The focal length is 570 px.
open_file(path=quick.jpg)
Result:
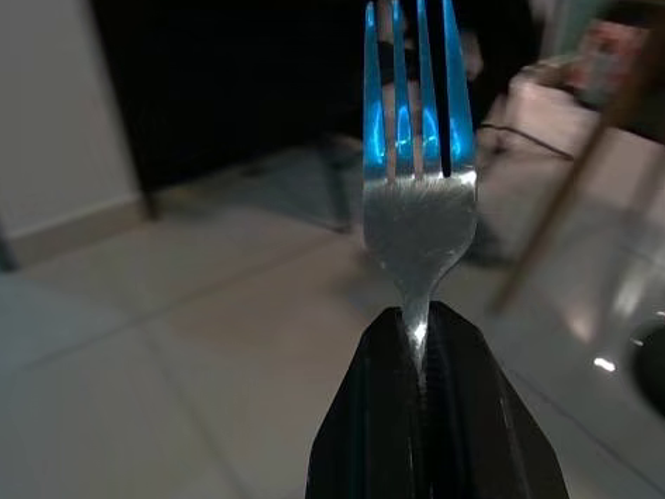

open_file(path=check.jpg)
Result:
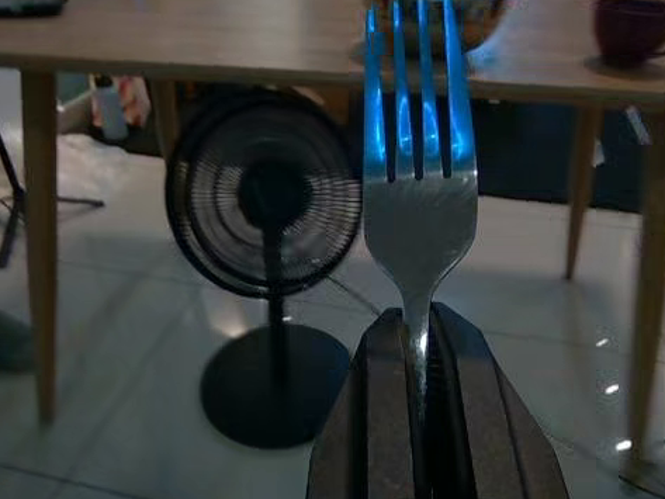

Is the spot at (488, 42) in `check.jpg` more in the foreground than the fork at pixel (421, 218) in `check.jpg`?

Nope.

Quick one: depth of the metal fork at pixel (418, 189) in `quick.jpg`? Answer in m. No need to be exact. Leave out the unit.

0.11

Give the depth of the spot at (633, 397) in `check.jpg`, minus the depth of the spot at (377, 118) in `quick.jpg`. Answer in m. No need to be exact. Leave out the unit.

0.74

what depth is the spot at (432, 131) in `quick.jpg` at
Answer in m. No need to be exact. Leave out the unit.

0.12

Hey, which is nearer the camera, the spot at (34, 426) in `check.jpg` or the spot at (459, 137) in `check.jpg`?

spot at (459, 137) in `check.jpg`

